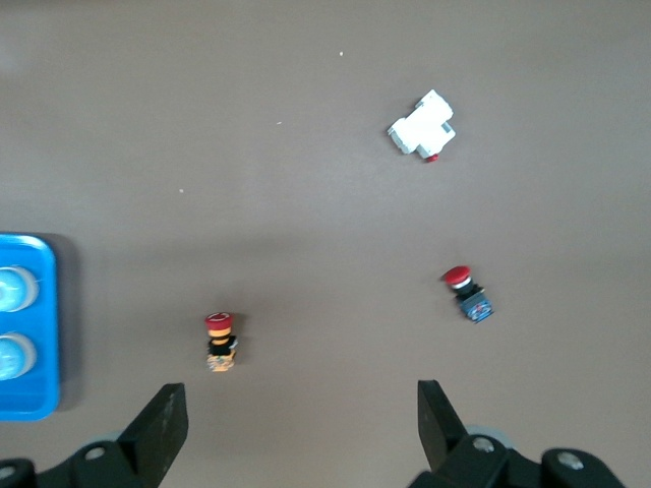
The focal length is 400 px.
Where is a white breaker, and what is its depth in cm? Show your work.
Position in the image: (422, 125)
Edges: (401, 150), (451, 107)
Apparent size = √((451 − 401)² + (150 − 107)²) = 66 px
Real size ≈ 8.5 cm
Distance from the camera = focal length × real size / apparent size = 400 × 8.5 / 66 = 51.5 cm
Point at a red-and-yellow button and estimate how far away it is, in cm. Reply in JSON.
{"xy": [220, 341], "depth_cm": 54.9}
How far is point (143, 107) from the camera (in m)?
0.54
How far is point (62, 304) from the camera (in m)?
0.56
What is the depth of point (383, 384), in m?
0.59
